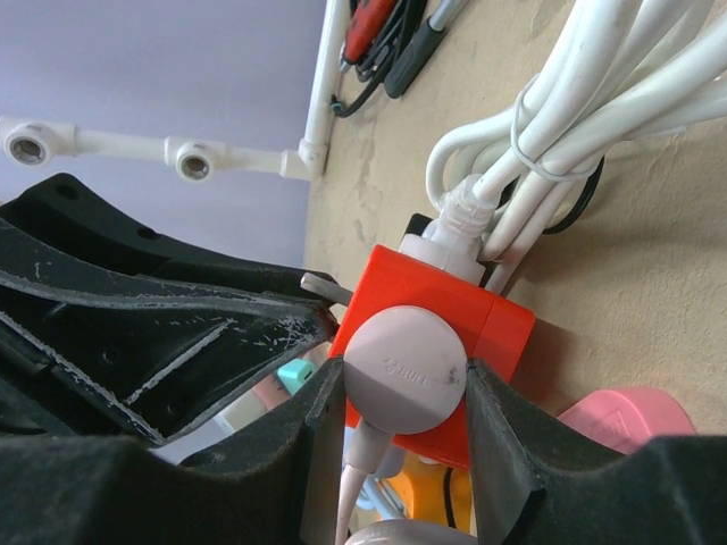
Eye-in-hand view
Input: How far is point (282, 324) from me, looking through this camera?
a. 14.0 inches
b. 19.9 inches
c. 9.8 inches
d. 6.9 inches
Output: d.
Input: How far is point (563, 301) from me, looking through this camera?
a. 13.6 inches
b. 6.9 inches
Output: b.
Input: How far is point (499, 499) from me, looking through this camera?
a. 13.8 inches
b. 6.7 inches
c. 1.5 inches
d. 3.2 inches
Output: d.
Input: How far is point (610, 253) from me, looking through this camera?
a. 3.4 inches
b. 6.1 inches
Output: b.
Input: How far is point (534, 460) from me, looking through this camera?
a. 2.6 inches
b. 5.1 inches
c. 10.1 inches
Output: a.
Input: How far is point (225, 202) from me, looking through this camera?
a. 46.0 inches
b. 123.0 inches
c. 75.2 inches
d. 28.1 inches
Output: d.
